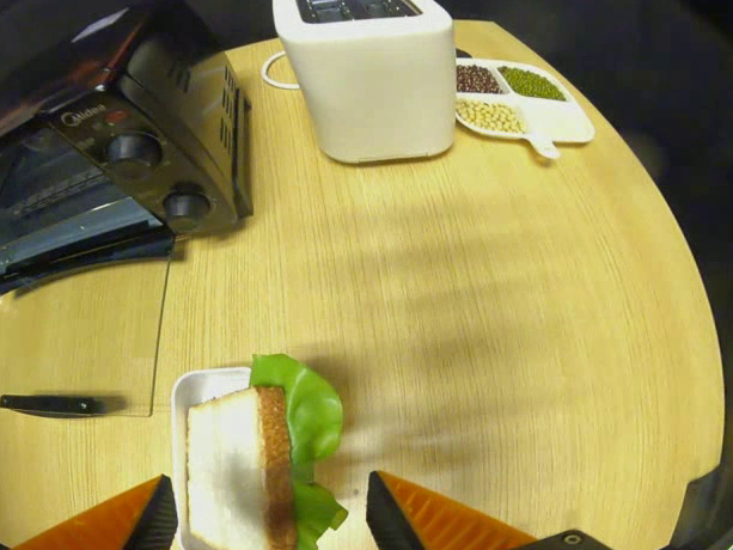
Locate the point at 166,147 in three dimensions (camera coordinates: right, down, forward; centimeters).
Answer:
(-11.6, -9.5, 20.9)

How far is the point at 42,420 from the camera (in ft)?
0.853

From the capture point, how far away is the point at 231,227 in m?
0.332

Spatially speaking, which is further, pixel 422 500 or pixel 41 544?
pixel 422 500

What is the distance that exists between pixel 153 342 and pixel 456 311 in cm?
24.4

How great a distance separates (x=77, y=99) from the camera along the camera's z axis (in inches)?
6.00

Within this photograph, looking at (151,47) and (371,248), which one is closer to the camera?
(151,47)

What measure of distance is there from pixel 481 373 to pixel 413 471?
3.49 inches

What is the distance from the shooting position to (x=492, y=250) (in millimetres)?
299

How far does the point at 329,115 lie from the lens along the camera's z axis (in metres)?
0.283

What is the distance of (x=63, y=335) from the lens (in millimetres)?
297

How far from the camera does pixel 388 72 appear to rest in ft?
0.790

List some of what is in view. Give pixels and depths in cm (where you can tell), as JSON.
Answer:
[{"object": "round wooden worktop", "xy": [501, 334], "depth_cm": 26.9}, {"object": "black toaster oven", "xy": [83, 154], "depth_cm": 18.8}, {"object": "small white rectangular tray", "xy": [193, 391], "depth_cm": 24.8}, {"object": "sandwich", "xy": [250, 477]}, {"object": "white divided dish", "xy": [549, 124], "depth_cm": 33.9}, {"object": "white slot toaster", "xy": [370, 83], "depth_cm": 25.0}]

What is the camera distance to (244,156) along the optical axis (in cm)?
35.1

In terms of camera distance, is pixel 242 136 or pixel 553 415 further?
pixel 242 136

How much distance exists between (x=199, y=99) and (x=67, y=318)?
27.4 cm

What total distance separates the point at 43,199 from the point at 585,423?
1.887ft

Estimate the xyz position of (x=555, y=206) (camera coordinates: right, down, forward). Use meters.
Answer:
(0.170, -0.072, 0.312)
